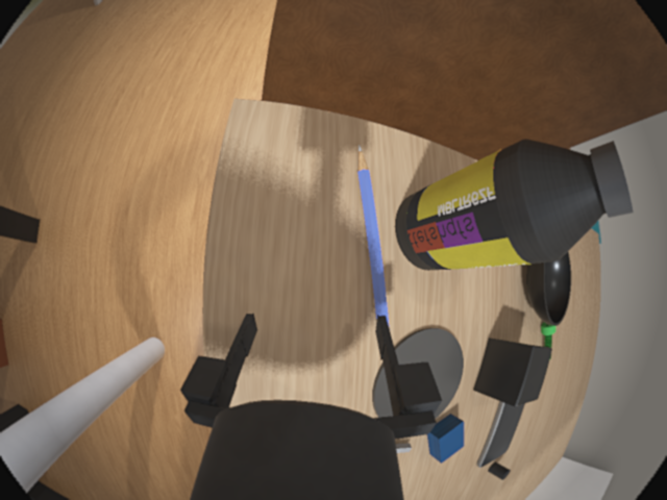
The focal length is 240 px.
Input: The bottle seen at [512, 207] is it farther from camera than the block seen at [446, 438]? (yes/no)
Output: no
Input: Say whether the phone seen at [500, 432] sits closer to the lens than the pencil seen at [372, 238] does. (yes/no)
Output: no
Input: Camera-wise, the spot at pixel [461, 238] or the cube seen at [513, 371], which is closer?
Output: spot at pixel [461, 238]
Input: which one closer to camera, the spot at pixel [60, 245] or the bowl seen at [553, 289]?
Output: bowl seen at [553, 289]
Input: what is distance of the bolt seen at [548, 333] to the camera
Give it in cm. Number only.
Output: 21.4
